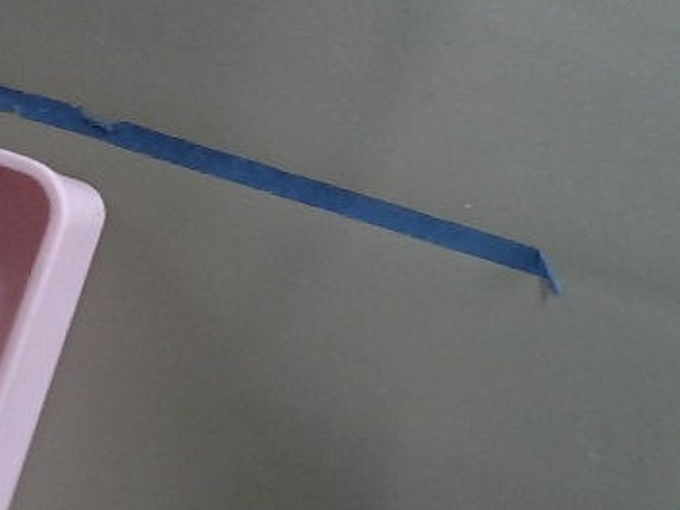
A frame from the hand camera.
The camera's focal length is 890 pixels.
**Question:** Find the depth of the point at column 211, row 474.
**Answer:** It's roughly 346 mm from the lens.

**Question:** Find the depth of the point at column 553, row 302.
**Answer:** It's roughly 347 mm from the lens.

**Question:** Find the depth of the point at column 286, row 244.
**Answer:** It's roughly 340 mm from the lens.

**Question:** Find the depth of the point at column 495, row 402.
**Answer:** It's roughly 349 mm from the lens.

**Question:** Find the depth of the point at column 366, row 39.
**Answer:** It's roughly 335 mm from the lens.

